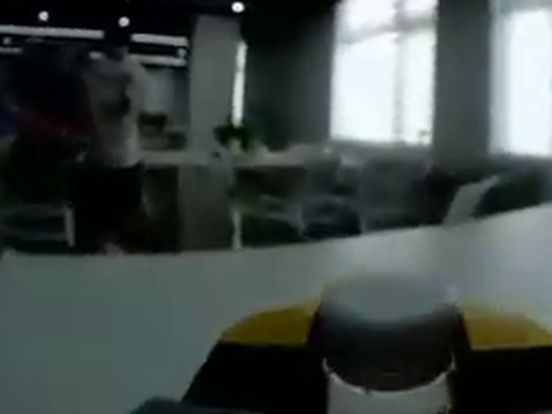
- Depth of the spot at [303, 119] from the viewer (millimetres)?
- 5551 mm
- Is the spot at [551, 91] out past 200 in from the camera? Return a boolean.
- false
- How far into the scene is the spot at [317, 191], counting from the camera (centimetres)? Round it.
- 294 cm
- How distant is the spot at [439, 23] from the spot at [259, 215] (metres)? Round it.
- 2.18 m
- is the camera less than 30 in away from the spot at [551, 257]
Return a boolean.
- false
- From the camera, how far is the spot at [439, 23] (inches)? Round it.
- 123 in
